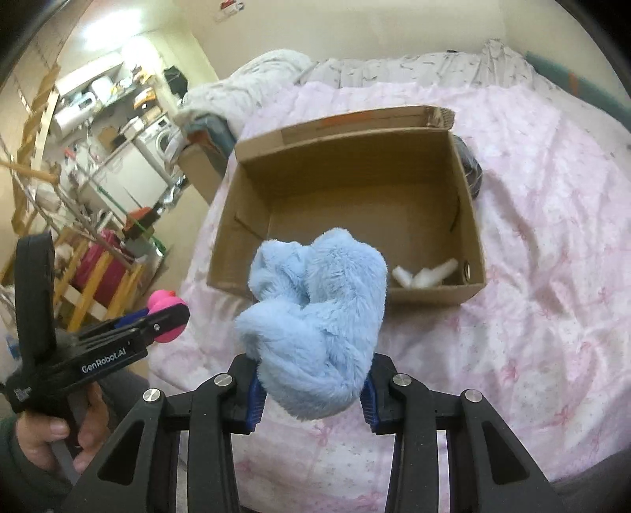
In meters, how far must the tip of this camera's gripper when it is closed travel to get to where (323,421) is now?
0.144

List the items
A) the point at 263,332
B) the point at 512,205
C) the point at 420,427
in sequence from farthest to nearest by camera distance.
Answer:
the point at 512,205
the point at 263,332
the point at 420,427

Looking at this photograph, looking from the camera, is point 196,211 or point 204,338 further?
point 196,211

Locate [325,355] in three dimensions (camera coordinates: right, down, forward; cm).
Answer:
(0.4, 2.7, 7.7)

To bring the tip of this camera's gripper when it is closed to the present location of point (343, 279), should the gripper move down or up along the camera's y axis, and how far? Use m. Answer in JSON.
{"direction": "up", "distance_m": 0.035}

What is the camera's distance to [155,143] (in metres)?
2.074

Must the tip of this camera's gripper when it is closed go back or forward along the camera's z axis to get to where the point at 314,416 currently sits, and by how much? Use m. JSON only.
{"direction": "back", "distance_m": 0.054}

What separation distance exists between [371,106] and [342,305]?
0.748 metres

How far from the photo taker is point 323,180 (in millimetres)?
337

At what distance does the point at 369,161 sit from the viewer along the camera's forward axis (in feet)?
0.942

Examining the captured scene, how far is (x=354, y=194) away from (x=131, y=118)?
338.6 centimetres

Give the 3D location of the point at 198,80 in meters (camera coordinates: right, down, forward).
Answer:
(-1.638, -2.769, 2.351)

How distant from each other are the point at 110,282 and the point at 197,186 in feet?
3.220

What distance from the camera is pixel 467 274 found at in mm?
220

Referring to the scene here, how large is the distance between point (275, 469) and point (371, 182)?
38.1 cm

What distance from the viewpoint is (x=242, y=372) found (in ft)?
0.277

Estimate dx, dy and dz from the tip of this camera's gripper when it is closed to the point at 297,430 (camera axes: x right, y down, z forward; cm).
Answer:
(-1.8, 12.6, 8.5)

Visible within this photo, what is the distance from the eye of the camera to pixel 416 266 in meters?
0.277

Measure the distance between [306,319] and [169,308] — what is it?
0.148 m

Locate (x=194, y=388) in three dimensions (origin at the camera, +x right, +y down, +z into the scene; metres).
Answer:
(-0.154, 0.148, 0.262)

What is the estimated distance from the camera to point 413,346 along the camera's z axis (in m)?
0.224

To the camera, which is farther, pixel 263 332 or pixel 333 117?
pixel 333 117

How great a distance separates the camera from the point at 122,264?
1275 millimetres

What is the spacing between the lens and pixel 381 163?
28.6 centimetres

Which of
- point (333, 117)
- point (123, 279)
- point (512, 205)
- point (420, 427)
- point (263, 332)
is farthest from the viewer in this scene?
point (123, 279)

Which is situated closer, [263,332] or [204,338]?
[263,332]

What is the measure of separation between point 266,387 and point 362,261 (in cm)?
5.8
